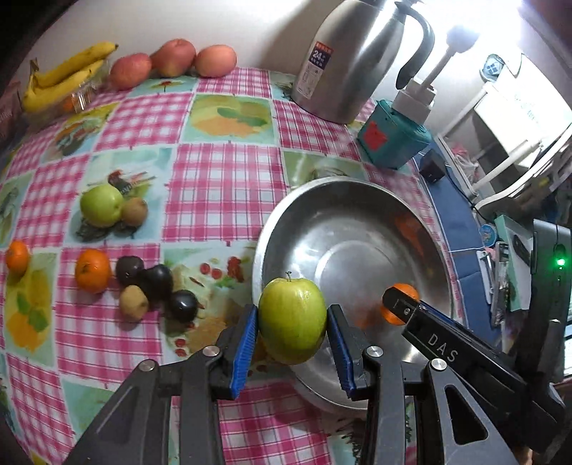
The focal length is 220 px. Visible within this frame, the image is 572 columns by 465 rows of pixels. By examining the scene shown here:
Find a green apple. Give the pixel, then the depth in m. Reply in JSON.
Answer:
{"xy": [292, 314], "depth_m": 0.103}

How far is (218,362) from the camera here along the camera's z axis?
0.073m

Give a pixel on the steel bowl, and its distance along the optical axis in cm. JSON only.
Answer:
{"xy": [421, 229], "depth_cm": 23.6}

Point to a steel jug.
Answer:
(352, 60)

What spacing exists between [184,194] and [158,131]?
112 mm

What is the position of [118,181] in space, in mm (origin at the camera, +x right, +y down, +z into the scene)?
(-183, -75, 172)

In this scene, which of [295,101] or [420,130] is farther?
[295,101]

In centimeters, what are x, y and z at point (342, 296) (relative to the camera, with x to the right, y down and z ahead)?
(5.1, 4.3, 20.4)

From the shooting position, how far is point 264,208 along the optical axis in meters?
0.212

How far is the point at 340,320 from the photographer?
102 millimetres

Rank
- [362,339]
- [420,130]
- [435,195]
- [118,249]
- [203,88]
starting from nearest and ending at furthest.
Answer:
[362,339], [118,249], [420,130], [203,88], [435,195]

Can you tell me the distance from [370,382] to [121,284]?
19.2 cm

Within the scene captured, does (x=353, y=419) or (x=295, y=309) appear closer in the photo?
(x=295, y=309)

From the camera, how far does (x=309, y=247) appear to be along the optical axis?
210mm

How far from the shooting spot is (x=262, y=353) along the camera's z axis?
164mm

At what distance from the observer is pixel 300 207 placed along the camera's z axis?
0.196m

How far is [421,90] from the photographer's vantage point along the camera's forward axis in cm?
17.6

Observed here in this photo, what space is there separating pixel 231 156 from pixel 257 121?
0.257 ft

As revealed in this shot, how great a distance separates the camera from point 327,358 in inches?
7.00

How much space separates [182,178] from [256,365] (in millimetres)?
189
